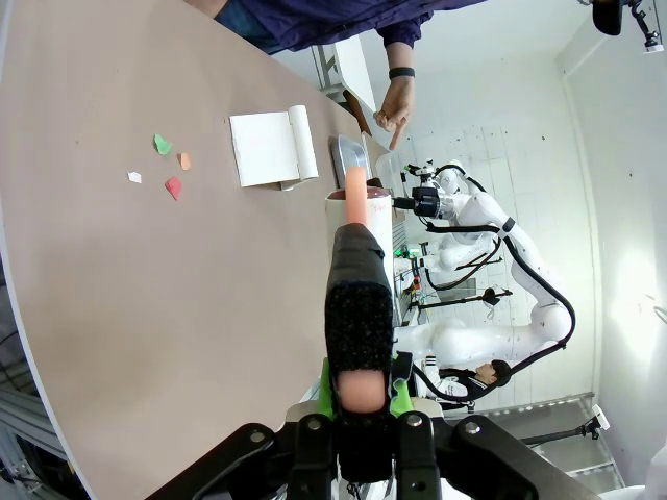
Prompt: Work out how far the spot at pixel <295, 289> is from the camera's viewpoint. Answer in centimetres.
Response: ~61.7 cm

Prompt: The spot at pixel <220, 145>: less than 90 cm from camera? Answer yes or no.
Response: yes

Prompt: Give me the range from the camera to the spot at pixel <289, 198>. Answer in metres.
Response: ~0.646 m

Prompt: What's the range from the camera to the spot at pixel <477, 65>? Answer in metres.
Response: ~3.294 m

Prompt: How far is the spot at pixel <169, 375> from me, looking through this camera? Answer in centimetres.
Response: ~32.2 cm

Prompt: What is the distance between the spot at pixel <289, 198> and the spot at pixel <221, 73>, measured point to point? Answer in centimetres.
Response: ~24.6 cm

